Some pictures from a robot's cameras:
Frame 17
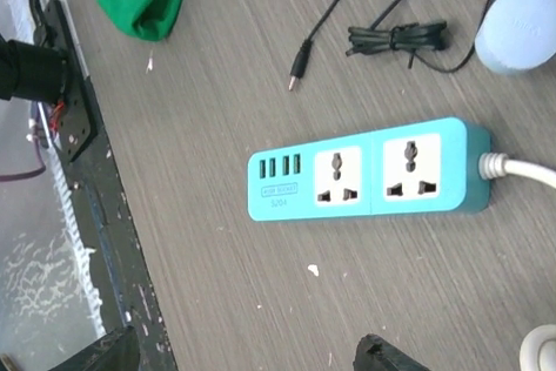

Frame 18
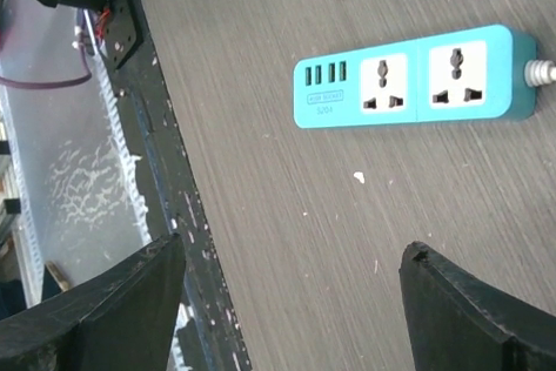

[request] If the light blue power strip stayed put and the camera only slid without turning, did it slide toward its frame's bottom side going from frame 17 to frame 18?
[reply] Yes
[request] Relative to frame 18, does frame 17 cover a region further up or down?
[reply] Up
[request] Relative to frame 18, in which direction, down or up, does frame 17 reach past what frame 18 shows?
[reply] Up
